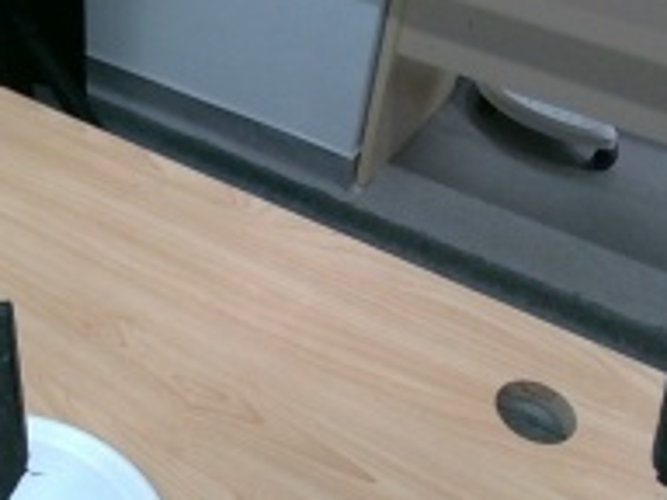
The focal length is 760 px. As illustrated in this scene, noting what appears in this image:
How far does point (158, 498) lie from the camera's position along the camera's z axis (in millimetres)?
377

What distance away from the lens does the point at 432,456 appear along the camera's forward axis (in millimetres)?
427

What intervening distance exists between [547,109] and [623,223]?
0.32 metres

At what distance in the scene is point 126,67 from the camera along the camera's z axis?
1.82 metres

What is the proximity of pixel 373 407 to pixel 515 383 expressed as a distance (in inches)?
3.89

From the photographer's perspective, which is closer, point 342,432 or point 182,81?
point 342,432

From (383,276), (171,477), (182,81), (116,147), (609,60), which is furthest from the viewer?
(182,81)

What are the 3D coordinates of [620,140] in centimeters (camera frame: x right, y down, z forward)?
(73.6, -28.1, 202.6)

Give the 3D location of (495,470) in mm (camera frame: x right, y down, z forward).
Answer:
(90, 124, 427)

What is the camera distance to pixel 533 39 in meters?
1.38

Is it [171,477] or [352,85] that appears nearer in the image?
[171,477]

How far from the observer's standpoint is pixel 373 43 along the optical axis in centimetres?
150.7

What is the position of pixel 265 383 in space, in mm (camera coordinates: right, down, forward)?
(-41, 80, 449)

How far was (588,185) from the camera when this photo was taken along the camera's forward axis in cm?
183.4

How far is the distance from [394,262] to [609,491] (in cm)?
21.3

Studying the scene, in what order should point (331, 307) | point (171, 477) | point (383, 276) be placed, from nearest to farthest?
1. point (171, 477)
2. point (331, 307)
3. point (383, 276)

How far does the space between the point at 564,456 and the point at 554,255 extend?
1202 millimetres

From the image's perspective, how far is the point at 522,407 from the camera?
0.47 meters

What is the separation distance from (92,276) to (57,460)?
157 millimetres

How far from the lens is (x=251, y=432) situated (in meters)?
0.42

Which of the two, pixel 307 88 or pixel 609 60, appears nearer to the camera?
pixel 609 60

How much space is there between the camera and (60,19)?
150.5cm

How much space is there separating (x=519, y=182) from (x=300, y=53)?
596 millimetres
